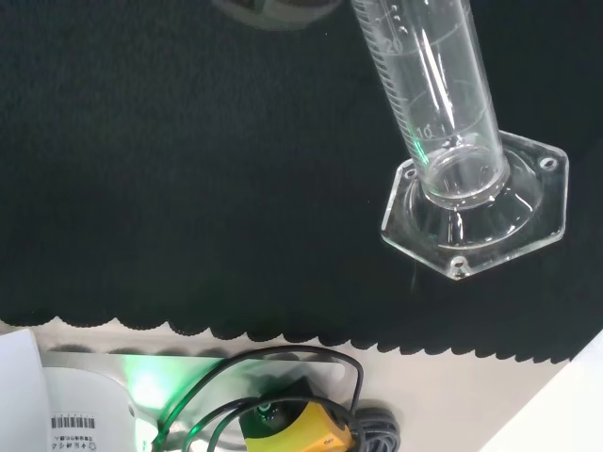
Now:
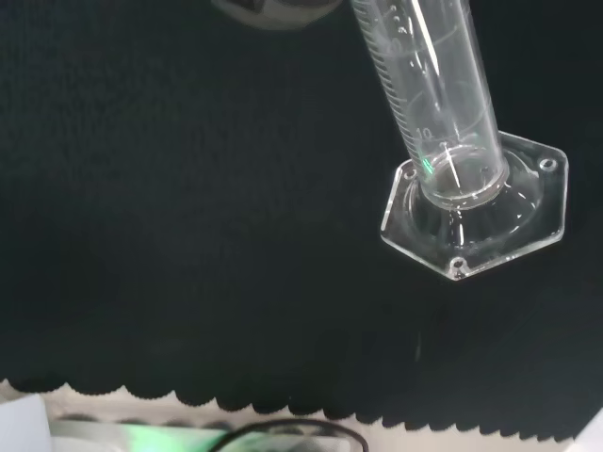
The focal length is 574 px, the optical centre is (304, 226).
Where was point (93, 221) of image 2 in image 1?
[67, 154]
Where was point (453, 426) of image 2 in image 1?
[448, 350]
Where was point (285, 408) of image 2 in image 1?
[280, 336]
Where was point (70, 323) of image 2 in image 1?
[54, 258]
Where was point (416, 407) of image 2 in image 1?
[412, 332]
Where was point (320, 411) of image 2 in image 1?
[315, 339]
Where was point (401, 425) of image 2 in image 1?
[396, 349]
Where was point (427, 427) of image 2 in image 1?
[422, 351]
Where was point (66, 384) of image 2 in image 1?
[57, 318]
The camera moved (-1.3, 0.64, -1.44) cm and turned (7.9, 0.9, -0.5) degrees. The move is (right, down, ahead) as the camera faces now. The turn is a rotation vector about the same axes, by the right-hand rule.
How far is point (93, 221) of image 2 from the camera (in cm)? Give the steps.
Same point in image 1: (67, 154)
Lens distortion: small
Corrected for the turn = (67, 154) rotated by (-7.9, -0.9, 0.5) degrees = (59, 231)
Shift in x = 59 - 93 = -34 px
Pixels from centre = 59 - 304 = -245 px
Depth = (focal length * move right - pixels from centre * move ahead) / shift = (574 * (-1.3) - (-245) * (-1.44)) / (-34) = (-746.2 - 352.8) / (-34) = -1099 / (-34) = 32.3 cm
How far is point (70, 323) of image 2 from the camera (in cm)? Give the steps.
Same point in image 1: (54, 258)
Lens distortion: small
Corrected for the turn = (54, 258) rotated by (-7.9, -0.9, 0.5) degrees = (38, 337)
Shift in x = 38 - 70 = -32 px
Pixels from centre = 38 - 304 = -266 px
Depth = (focal length * move right - pixels from centre * move ahead) / shift = (574 * (-1.3) - (-266) * (-1.44)) / (-32) = (-746.2 - 383.04) / (-32) = -1129.24 / (-32) = 35.3 cm
